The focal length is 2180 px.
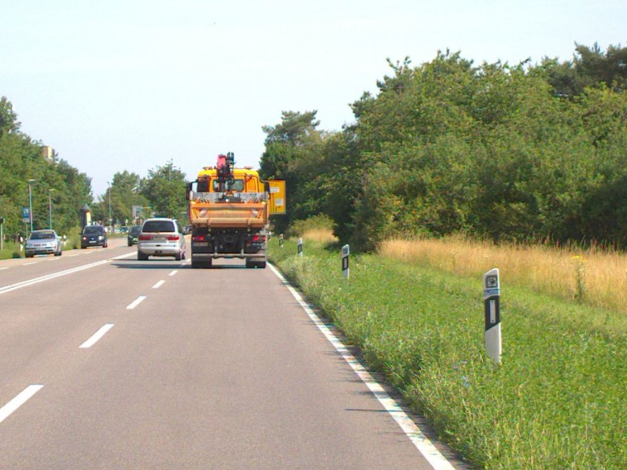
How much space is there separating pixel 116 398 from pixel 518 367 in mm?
3836

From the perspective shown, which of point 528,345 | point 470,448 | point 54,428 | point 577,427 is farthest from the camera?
point 528,345

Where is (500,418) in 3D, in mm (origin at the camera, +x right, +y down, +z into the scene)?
(1260, 1233, 14736)

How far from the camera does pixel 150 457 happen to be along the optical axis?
561 inches

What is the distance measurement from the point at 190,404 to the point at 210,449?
356cm

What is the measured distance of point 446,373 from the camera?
1736 cm

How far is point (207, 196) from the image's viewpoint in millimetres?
69850

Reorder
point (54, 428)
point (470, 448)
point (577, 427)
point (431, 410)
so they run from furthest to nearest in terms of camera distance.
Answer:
1. point (431, 410)
2. point (54, 428)
3. point (470, 448)
4. point (577, 427)

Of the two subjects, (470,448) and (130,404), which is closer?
(470,448)

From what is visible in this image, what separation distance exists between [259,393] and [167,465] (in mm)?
5758

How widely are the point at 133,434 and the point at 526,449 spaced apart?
3.69 meters

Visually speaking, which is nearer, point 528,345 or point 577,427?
point 577,427

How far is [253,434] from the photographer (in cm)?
1581

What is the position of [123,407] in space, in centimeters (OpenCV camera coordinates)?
(-157, 142, 1801)

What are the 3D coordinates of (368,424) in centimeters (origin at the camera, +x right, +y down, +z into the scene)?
(43, 145, 1677)

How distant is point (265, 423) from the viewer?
1686cm

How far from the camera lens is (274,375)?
21.8 meters

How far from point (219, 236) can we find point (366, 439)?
55115 millimetres

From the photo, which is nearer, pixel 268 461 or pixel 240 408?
pixel 268 461

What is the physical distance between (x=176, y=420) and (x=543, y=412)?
12.7 feet

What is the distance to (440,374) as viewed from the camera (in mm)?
18308

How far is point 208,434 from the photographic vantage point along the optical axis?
1581 centimetres

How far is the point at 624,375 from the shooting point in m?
16.9
